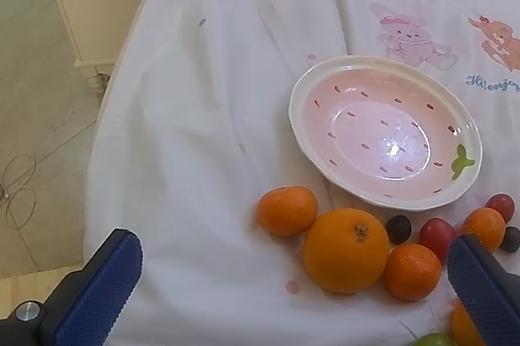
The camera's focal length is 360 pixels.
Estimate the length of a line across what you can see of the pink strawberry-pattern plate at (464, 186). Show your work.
Actual span: about 20.0 cm
Edge pixels: (294, 85), (475, 181)
Apparent span = sqrt((475 - 294)^2 + (181 - 85)^2) = 205 px
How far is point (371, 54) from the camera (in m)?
0.45
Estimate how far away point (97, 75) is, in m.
1.01
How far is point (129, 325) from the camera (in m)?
0.20
